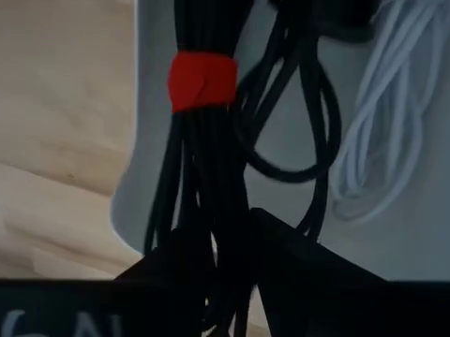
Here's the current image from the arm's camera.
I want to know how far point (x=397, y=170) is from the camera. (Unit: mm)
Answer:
about 180 mm
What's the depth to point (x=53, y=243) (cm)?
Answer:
about 27.4 cm
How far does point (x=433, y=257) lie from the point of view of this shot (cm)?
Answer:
about 20.3 cm
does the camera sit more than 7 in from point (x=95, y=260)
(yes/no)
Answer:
yes
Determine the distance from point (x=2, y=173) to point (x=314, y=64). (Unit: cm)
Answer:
about 25.8 cm
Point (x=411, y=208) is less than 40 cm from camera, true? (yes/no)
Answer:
yes
